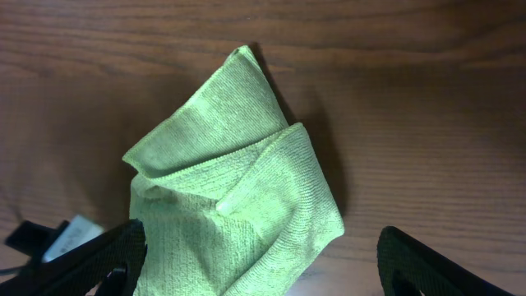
[request] Given the gripper's current pointing direction, how far ahead of the fingertips is the cloth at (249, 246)? (Unit: inches) Digits only.
[reply] 3.8
[request] How far apart sideways are the gripper tips and the cloth, and in what direction? (Unit: inches)
[reply] 0.4 left
